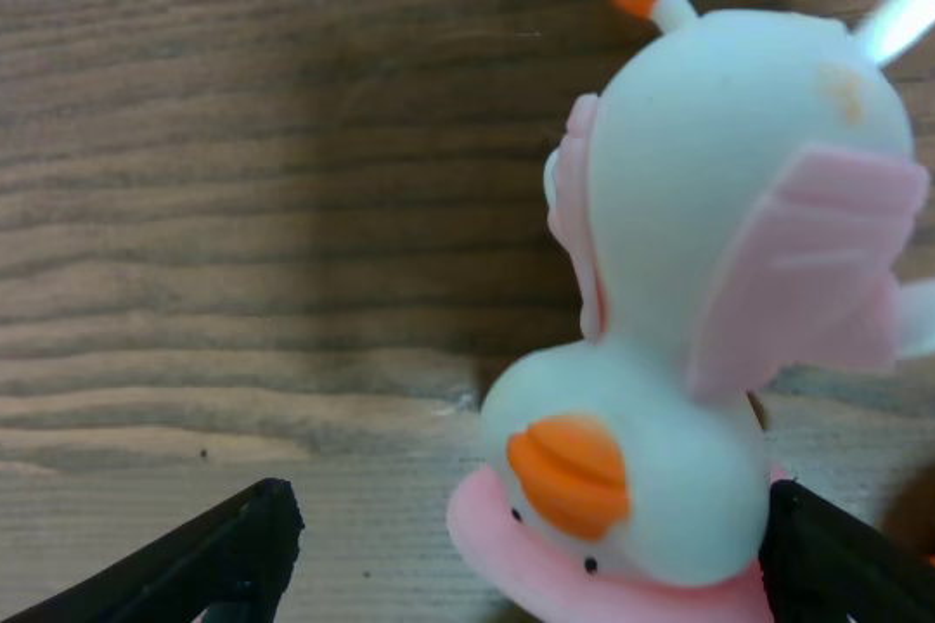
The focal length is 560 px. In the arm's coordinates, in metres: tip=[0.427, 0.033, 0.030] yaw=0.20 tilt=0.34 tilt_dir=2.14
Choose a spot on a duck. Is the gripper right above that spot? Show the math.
Duck: at (721, 276)
Where the gripper would land: (513, 510)
Offset right in the image ~ 0.029 m
Offset up in the image ~ 0.041 m
Image right, in the arm's axes = (cos(yaw), sin(yaw)) = (cos(0.20), sin(0.20)) = (0.980, 0.199)
Image up, in the arm's axes = (-sin(yaw), cos(yaw)) = (-0.199, 0.980)
Move = offset right * image right + offset up * image up = 0.029 * (0.980, 0.199) + 0.041 * (-0.199, 0.980) = (0.020, 0.046) m
New position = tip + move = (0.427, 0.033) + (0.020, 0.046) = (0.447, 0.079) m
Distance to move = sqrt(0.020**2 + 0.046**2) = 0.050 m
Lined up (within 0.02 m)? 0.050 >= 0.02, so no
